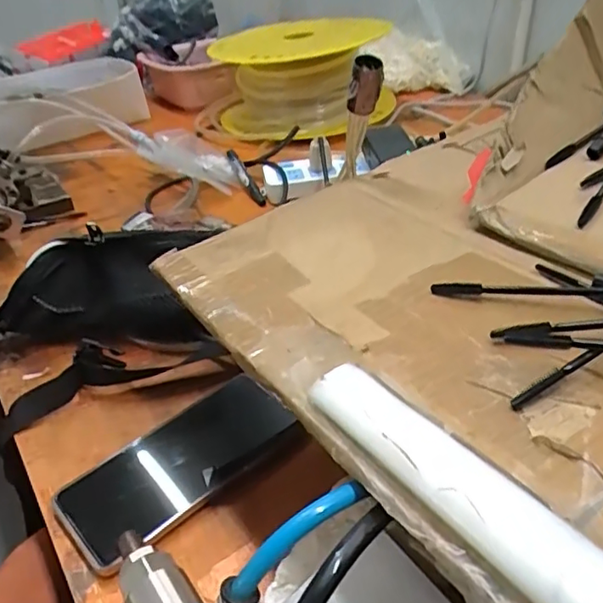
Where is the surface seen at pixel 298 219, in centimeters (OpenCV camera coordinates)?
(-0.2, -5.6, 39.3)

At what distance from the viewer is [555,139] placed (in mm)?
380

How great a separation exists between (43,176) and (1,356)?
1.373ft

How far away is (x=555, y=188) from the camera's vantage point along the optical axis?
0.35 m

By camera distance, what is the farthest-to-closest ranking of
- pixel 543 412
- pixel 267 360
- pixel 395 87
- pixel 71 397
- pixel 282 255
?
pixel 395 87 > pixel 71 397 > pixel 282 255 > pixel 267 360 > pixel 543 412

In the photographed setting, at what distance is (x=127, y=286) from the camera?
1.675 feet

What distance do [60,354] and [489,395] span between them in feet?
1.32

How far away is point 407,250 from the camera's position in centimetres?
34.4

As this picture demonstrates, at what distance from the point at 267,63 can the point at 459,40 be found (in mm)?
435

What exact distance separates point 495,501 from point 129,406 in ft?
1.14

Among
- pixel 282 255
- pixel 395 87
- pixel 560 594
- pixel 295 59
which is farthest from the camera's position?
pixel 395 87

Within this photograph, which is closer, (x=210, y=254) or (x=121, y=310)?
(x=210, y=254)

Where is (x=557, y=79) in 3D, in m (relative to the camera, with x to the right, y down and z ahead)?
(0.176, -0.152, 0.397)

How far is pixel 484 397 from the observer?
23.9 centimetres

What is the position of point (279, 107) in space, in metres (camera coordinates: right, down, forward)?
(-0.035, -0.317, 0.944)

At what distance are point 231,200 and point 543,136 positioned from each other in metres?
0.45

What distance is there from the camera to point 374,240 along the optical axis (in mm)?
354

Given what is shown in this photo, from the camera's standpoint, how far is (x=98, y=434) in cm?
44.3

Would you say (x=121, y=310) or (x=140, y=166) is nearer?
(x=121, y=310)

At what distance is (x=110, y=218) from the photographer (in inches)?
30.35

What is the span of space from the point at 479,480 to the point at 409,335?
0.327 ft

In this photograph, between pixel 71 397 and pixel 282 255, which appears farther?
pixel 71 397

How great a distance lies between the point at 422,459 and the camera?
201mm
